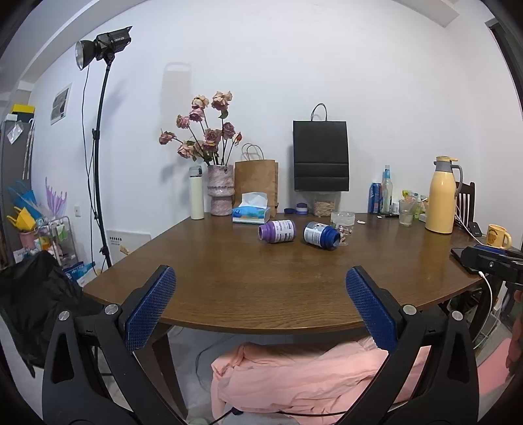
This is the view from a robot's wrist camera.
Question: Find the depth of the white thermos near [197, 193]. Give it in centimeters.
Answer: about 84.5 cm

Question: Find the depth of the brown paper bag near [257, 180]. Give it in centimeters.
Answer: about 93.1 cm

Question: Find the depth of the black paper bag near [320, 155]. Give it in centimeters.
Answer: about 84.1 cm

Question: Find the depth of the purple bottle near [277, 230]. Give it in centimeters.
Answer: about 55.4 cm

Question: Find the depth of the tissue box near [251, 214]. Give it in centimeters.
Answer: about 78.1 cm

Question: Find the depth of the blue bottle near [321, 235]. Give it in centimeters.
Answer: about 50.5 cm

